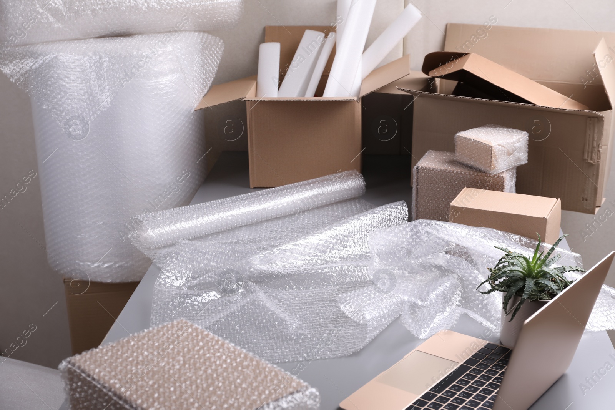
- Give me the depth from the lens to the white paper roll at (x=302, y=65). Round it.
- Approx. 2.0 meters
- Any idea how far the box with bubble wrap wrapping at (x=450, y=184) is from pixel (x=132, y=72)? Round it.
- Approx. 0.8 meters
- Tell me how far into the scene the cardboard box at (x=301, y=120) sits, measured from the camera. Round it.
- Approx. 1.9 meters
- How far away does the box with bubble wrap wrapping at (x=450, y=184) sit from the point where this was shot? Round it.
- Approx. 1.7 meters
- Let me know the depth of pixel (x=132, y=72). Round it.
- Approx. 1.7 meters
